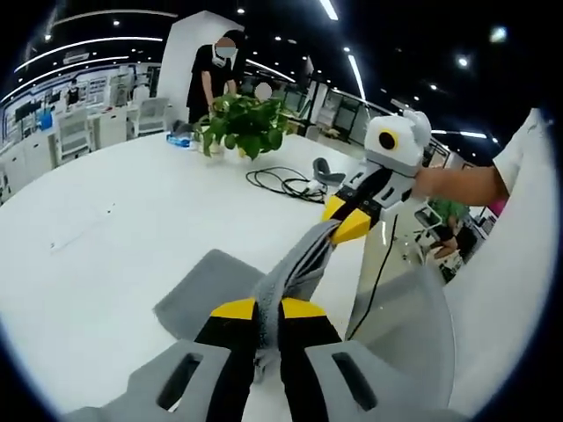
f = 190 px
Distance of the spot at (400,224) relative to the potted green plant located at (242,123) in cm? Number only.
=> 301.4
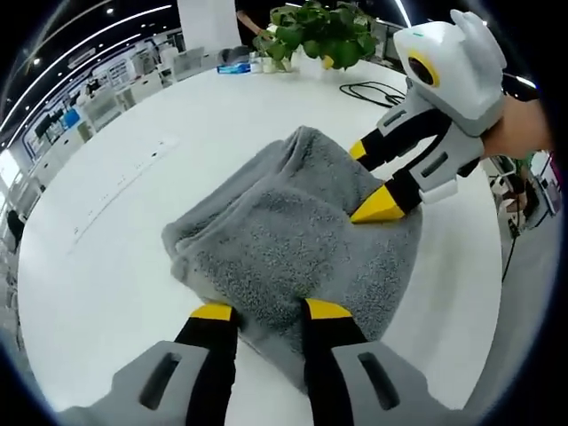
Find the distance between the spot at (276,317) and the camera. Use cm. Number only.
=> 10.3
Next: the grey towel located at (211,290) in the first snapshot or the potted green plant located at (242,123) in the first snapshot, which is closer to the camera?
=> grey towel
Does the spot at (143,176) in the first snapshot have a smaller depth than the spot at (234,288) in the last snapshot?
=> no
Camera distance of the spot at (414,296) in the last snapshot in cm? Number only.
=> 12.7
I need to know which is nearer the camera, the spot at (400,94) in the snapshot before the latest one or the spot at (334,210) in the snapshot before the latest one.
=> spot at (334,210) in the snapshot before the latest one
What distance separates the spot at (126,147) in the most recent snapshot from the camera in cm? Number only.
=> 30.1
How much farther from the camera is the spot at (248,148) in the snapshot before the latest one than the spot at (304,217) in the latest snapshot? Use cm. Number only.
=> 48.3
